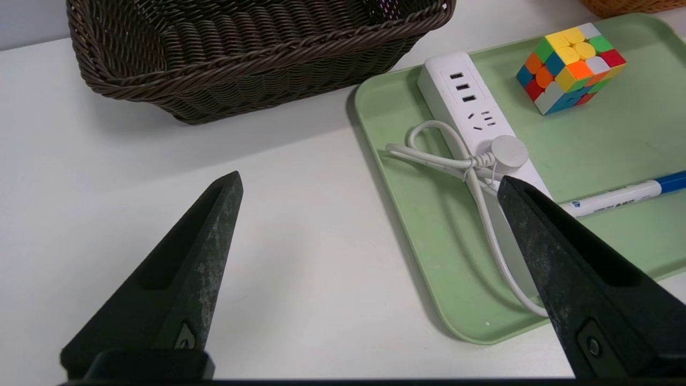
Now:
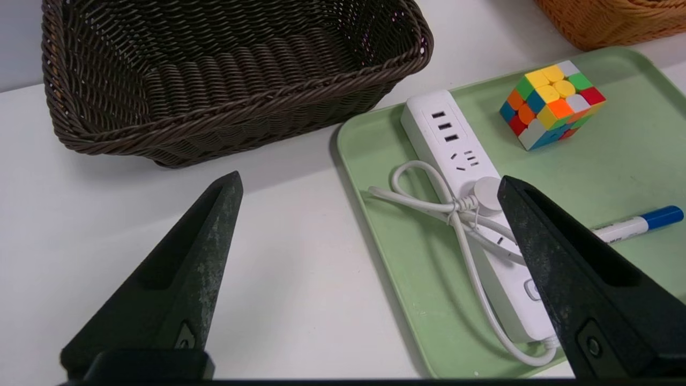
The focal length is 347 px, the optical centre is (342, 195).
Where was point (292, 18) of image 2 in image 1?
out of view
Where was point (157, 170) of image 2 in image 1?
[177, 125]
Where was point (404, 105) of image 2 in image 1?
[421, 66]
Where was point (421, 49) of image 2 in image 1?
[444, 5]
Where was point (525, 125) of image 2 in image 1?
[542, 89]
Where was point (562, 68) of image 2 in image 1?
[583, 30]
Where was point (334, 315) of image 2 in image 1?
[351, 267]
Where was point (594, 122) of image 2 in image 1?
[612, 87]
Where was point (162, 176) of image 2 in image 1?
[181, 132]
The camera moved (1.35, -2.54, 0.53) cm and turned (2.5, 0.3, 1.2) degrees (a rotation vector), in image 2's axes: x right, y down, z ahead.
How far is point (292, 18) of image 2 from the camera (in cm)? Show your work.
Same point in image 1: out of view, so can't triangulate
Estimated depth ≈ 39.5 cm
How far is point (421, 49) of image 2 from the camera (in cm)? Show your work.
Same point in image 1: (444, 5)
Lens distortion: small
Without the rotation = (444, 5) rotated by (-2.5, -0.3, -1.2) degrees = (436, 22)
Parallax in y = 22 − 49 = -27 px
Pixels from centre = 22 − 195 = -173 px
Depth = (focal length × move down − pixels from centre × move ahead) ÷ parallax = (347 × (-2.54) − (-173) × 0.53) ÷ (-27) = (-881.38 − (-91.69)) ÷ (-27) = -789.69 ÷ (-27) = 29.2 cm
